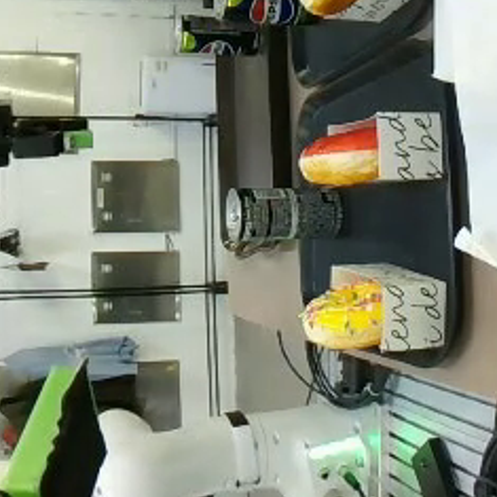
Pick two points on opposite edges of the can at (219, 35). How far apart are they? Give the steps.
Real span ≈ 11.3 cm
Edge pixels: (176, 35), (259, 35)
Apparent span = 259 - 176 = 83 px
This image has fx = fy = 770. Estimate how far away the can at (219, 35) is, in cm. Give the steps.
Distance from the camera = focal length * real span / apparent span = 770 * 11.3 / 83 = 104.8 cm
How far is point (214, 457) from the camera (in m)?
1.002
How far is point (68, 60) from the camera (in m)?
3.602
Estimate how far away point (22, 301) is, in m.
3.414
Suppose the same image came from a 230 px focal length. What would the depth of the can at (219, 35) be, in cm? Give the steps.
Distance from the camera = focal length * real span / apparent span = 230 * 11.3 / 83 = 31.3 cm
